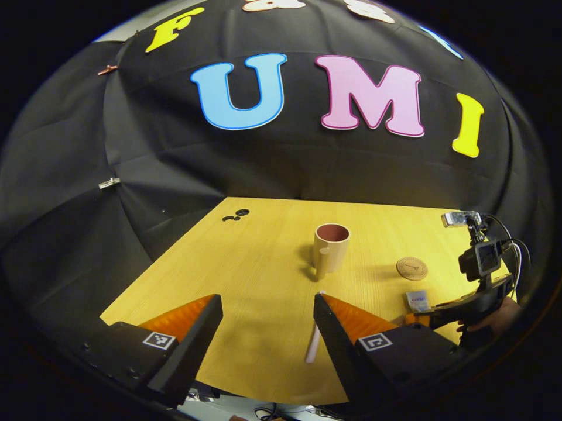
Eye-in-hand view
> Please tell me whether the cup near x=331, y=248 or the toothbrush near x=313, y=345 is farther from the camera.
The cup
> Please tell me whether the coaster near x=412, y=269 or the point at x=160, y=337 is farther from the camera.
The coaster near x=412, y=269
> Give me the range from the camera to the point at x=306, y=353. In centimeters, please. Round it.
Roughly 21cm
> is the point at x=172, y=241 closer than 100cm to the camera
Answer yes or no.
Yes
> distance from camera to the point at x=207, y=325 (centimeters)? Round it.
Roughly 10cm
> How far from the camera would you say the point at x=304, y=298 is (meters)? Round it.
Roughly 0.33m
